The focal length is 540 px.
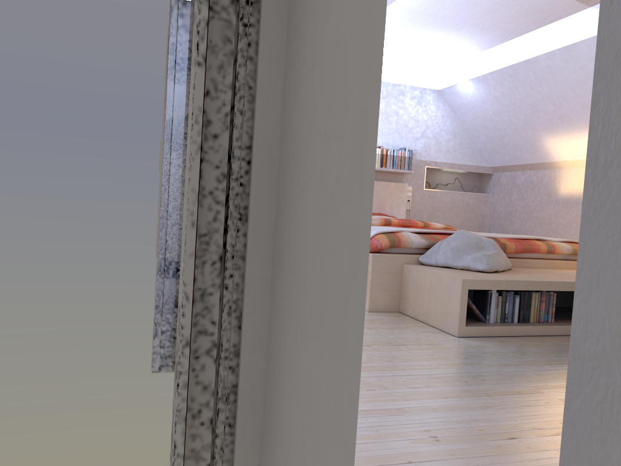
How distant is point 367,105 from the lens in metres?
0.66

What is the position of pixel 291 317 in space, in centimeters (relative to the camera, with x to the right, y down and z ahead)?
(-3, 14, 93)

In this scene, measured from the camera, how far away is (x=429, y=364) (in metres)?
2.24

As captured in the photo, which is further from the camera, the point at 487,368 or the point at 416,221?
the point at 416,221

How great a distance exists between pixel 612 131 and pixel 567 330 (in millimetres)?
2582

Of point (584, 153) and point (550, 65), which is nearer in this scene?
point (550, 65)

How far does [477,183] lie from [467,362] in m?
5.48

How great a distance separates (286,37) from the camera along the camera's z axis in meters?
1.05

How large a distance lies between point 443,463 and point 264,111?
3.17ft

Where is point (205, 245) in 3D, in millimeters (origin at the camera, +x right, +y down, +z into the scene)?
(-205, 24, 1050)

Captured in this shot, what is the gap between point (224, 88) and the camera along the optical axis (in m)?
1.04

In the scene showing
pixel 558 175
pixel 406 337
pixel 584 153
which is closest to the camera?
pixel 406 337

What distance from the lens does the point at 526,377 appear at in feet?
7.05

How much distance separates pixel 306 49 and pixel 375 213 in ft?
18.2

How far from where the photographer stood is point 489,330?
284 centimetres

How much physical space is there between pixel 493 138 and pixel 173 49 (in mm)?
5474

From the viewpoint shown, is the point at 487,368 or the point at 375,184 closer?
the point at 487,368

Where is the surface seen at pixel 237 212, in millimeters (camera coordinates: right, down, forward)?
(-146, -41, 1074)

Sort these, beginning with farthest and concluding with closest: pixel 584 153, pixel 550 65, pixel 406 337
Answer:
1. pixel 584 153
2. pixel 550 65
3. pixel 406 337

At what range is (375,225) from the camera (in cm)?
538

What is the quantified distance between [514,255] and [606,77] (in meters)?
3.23

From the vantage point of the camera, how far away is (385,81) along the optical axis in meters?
6.55

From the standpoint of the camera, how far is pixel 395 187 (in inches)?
259
